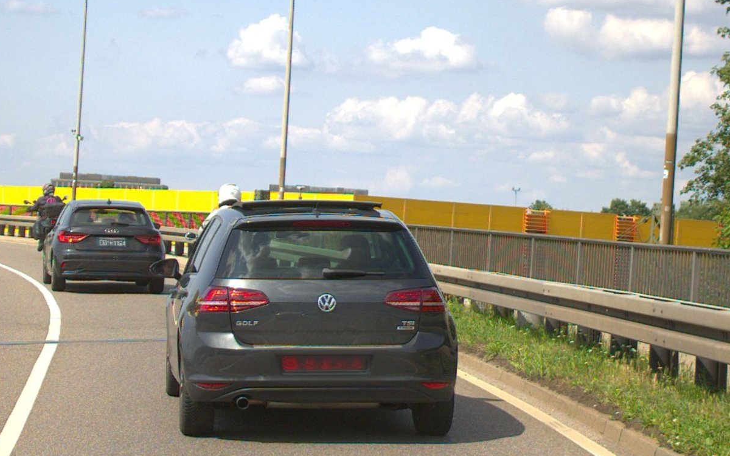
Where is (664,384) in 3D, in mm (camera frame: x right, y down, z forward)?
(2110, 1099, 14793)

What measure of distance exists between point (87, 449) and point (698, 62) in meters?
15.8

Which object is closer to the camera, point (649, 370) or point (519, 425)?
point (519, 425)

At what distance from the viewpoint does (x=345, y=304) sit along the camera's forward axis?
39.3 ft

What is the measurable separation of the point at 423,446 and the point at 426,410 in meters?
0.77

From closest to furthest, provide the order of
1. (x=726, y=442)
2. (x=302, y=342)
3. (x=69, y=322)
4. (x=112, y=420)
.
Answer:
(x=726, y=442), (x=302, y=342), (x=112, y=420), (x=69, y=322)

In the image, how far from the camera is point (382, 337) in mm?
12061

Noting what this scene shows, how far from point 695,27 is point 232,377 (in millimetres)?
15729

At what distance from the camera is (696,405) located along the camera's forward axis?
518 inches

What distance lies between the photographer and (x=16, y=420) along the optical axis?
13.9 metres

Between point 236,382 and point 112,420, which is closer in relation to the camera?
point 236,382

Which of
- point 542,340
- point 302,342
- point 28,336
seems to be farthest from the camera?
point 28,336

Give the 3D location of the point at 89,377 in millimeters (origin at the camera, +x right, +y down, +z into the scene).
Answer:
(-2276, 1233, 17173)

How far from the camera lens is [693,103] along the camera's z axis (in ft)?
87.6

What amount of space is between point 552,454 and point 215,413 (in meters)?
2.01

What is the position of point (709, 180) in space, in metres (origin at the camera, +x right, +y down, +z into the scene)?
(4.77, -0.66, 29.09)

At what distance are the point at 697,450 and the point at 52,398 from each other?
18.8 ft

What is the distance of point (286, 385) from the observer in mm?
11983

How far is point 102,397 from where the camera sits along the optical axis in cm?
1548

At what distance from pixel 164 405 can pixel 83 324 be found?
8834 mm

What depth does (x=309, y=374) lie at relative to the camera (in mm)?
11686

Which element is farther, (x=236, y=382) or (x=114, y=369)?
(x=114, y=369)

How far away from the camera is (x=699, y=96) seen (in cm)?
2671
